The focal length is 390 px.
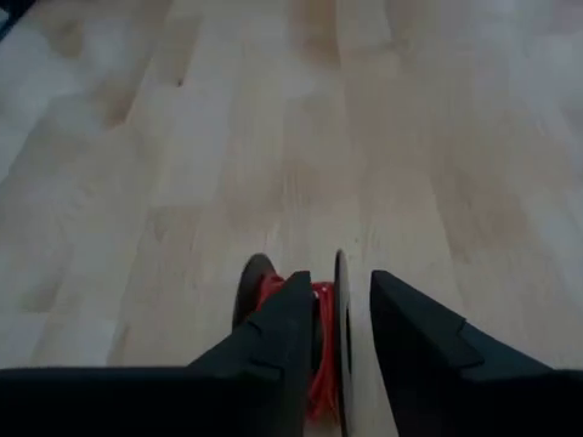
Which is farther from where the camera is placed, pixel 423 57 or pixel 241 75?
pixel 241 75

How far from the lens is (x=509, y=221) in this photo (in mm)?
193

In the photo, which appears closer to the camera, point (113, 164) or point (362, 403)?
point (362, 403)

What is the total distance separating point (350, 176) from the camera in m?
0.231

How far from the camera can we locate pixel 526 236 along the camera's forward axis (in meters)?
0.186

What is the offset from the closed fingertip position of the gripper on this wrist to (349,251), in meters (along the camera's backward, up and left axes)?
(-0.091, 0.002, -0.015)

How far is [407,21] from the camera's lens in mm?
320

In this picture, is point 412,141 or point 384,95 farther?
point 384,95

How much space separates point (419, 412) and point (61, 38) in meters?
0.494

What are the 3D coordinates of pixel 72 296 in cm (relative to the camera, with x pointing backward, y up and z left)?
(-21.6, -4.3, 11.9)

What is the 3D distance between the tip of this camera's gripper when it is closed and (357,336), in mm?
74

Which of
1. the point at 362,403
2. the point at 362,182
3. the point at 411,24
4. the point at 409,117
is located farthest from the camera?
the point at 411,24

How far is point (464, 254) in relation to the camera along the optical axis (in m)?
0.187

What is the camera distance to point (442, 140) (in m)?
0.234

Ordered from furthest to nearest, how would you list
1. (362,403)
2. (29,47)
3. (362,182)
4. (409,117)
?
(29,47), (409,117), (362,182), (362,403)

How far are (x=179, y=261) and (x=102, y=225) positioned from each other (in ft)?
0.211

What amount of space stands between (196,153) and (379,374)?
7.20 inches

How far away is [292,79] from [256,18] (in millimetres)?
110

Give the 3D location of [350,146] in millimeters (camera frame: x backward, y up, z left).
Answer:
(-245, 45, -37)

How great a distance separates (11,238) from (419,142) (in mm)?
263

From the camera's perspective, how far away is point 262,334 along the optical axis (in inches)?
2.64

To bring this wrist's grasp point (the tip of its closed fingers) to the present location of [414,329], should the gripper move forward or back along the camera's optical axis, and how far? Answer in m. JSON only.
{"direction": "back", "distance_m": 0.038}

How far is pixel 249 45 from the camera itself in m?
0.341

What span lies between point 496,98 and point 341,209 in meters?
0.129

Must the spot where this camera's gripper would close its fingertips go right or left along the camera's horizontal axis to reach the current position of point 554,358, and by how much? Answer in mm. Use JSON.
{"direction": "right", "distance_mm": 91}

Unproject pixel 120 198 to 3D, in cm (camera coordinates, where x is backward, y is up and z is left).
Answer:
(-25.6, 1.3, 11.0)

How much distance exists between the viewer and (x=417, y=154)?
0.231m
